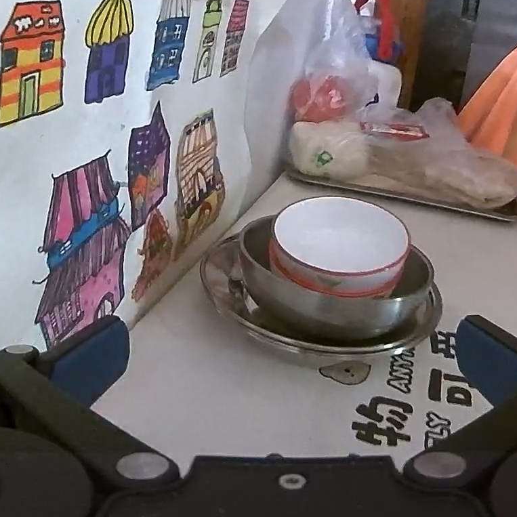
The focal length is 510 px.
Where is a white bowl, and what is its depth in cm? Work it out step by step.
Location: (337, 246)
Edges: (272, 232), (406, 259)
Span in the image = √((406 − 272)² + (259 − 232)²) = 137 px
True span ≈ 8.3 cm
Distance = focal length × true span ÷ span in the image = 510 × 8.3 ÷ 137 = 30.9 cm
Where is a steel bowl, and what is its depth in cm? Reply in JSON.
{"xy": [322, 316], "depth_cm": 27.7}
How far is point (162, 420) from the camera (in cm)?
23.9
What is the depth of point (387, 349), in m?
0.275
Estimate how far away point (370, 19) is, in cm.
63.2
